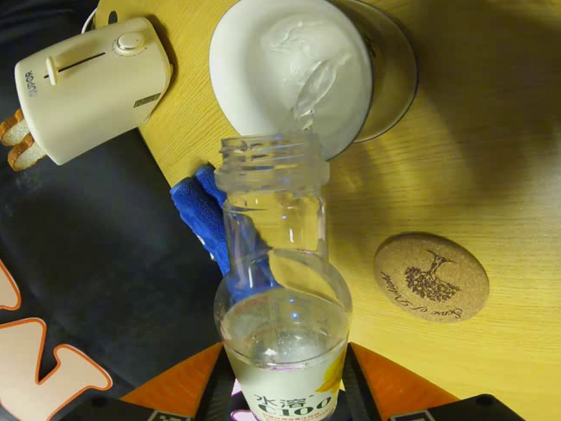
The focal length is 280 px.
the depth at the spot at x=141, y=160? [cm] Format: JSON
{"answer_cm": 43.1}
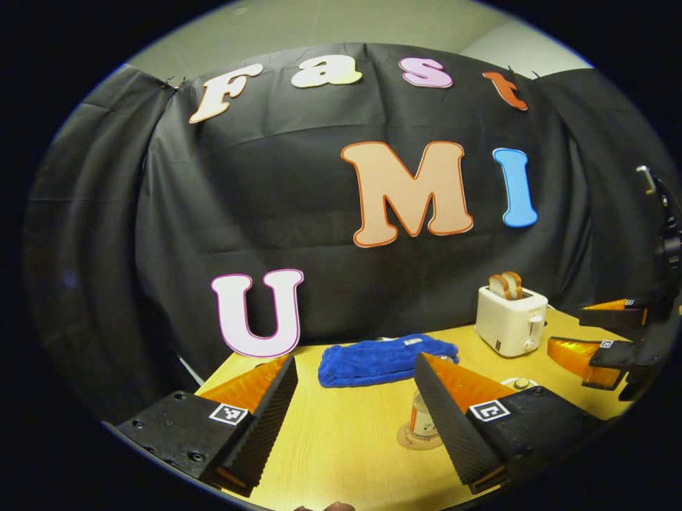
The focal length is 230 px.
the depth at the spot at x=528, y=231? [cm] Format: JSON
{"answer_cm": 52.5}
